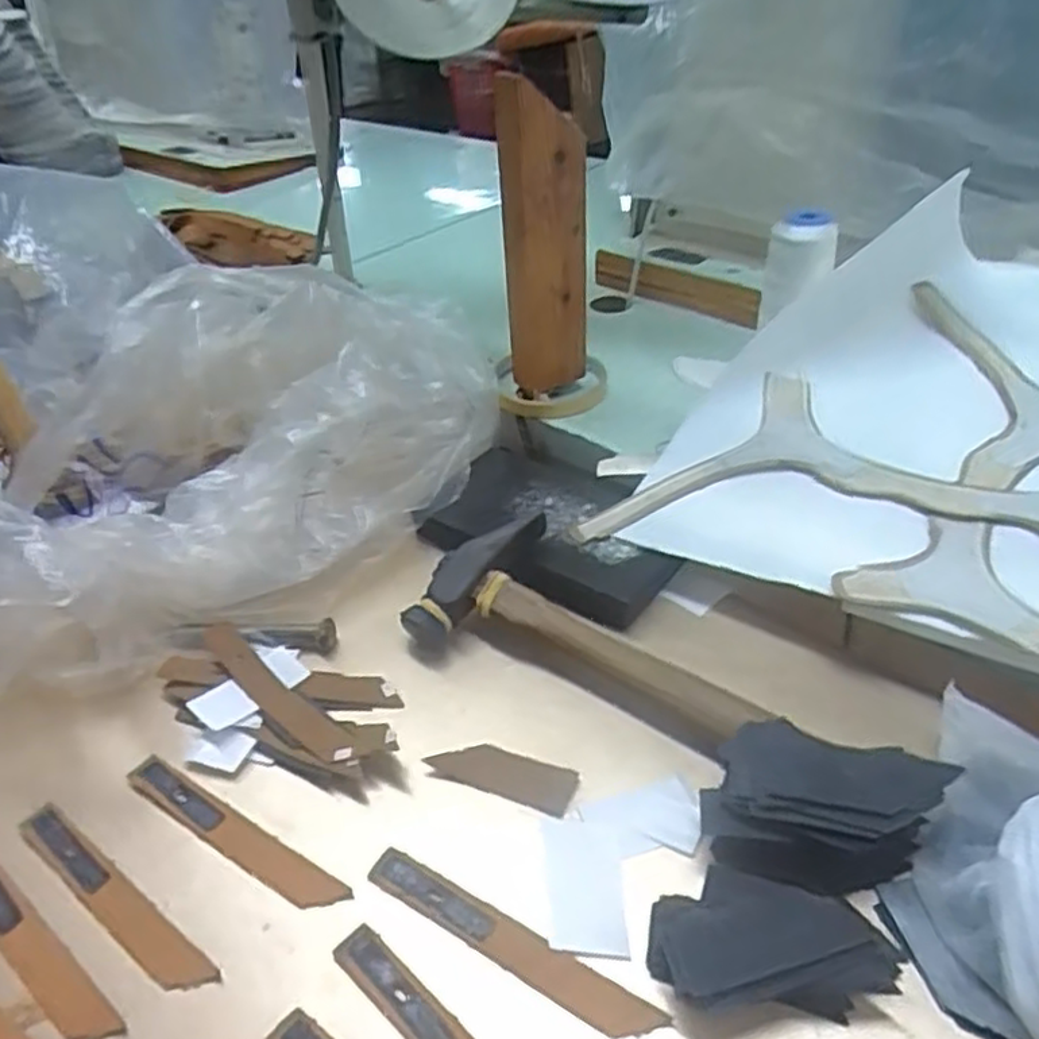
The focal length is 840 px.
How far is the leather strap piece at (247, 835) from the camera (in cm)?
37.0
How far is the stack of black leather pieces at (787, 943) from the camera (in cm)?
30.3
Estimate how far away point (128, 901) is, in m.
0.349
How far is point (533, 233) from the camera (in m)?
0.519
